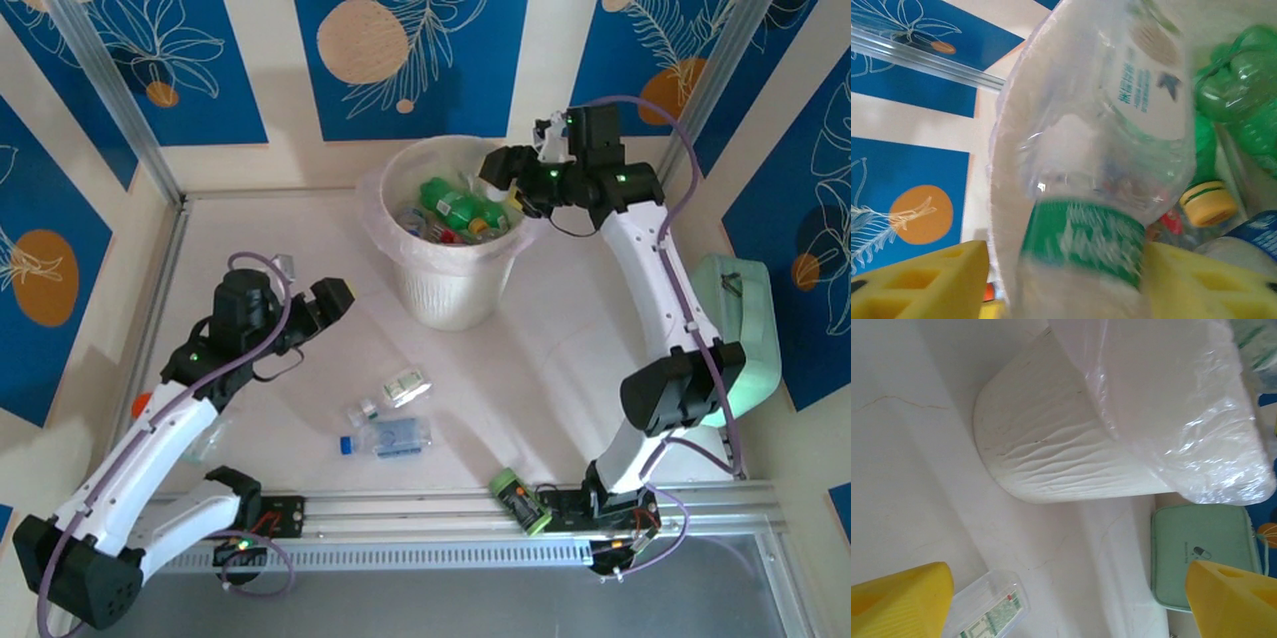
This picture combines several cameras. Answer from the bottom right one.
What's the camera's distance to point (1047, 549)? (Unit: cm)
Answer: The depth is 41.6 cm.
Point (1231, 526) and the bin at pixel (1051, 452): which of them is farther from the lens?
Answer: Point (1231, 526) is further.
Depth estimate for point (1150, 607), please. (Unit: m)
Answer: I'd estimate 0.635 m.
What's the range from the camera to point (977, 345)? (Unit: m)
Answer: Roughly 0.386 m from the viewpoint.
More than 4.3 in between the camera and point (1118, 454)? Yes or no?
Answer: yes
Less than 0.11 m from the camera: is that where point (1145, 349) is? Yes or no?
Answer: no
